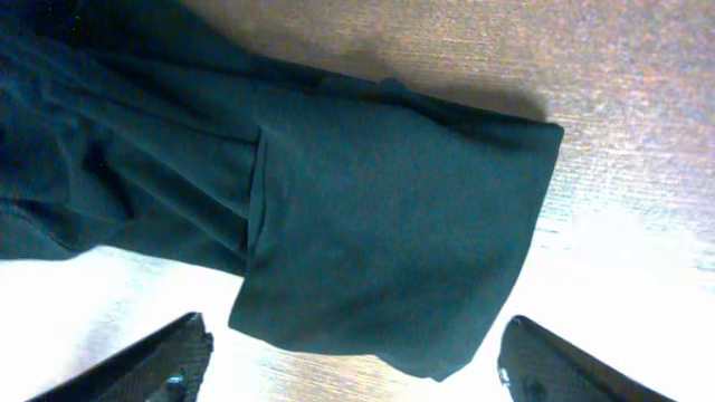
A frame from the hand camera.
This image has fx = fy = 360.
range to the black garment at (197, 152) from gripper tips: 16 cm
